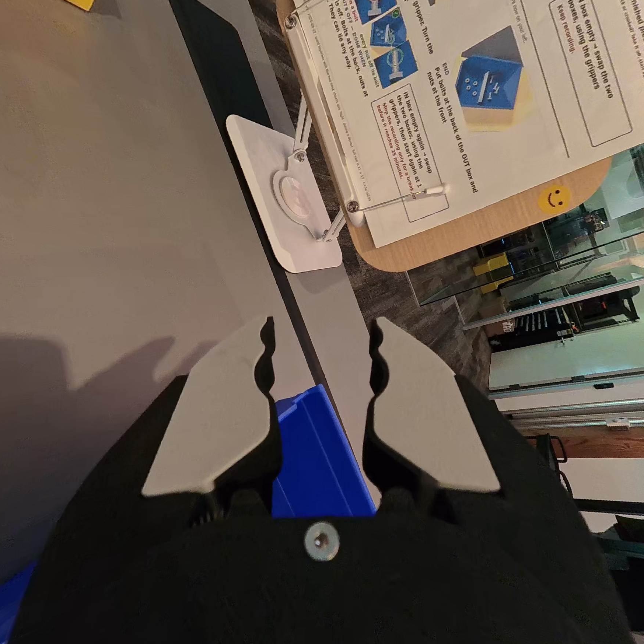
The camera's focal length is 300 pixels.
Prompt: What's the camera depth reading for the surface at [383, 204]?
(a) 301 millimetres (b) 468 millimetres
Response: a

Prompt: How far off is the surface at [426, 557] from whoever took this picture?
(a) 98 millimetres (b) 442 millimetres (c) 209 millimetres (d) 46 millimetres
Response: d

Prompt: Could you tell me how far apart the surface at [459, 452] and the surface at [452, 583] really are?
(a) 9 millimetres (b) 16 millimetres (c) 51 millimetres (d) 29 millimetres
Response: d

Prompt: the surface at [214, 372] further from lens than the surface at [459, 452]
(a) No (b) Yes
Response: b

